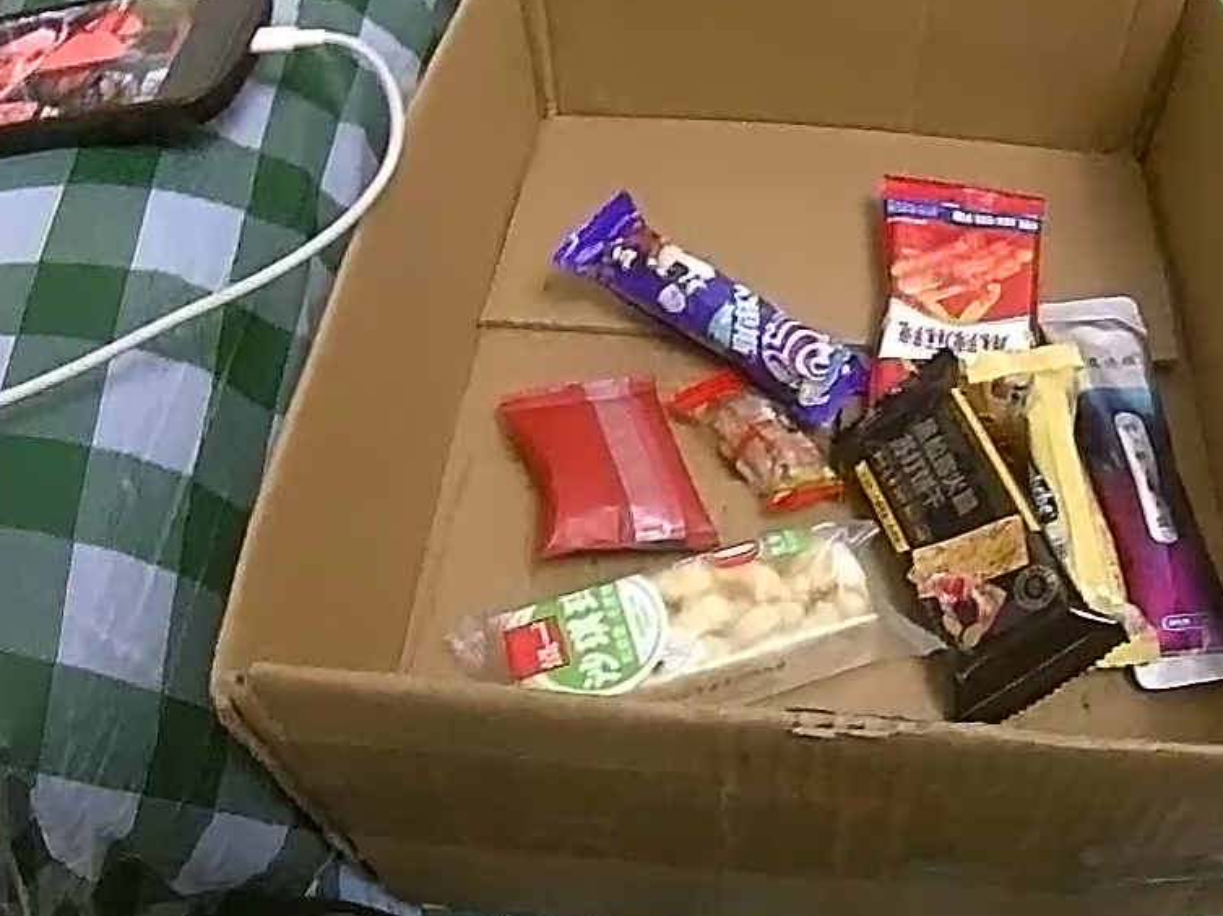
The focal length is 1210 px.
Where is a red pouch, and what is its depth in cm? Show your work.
Location: (603, 468)
Edge pixels: (538, 494), (679, 450)
Apparent size = sqrt((679 - 538)^2 + (494 - 450)^2) = 148 px
Real size: about 4.9 cm
Depth = focal length * real size / apparent size = 1210 * 4.9 / 148 = 40.1 cm
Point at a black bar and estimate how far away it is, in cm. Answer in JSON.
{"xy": [959, 523], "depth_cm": 36.5}
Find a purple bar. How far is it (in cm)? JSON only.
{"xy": [713, 306], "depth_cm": 40.7}
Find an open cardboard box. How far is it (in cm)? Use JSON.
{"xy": [821, 793], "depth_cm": 27.2}
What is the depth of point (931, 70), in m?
0.466
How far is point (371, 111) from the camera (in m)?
0.377
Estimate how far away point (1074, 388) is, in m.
0.387
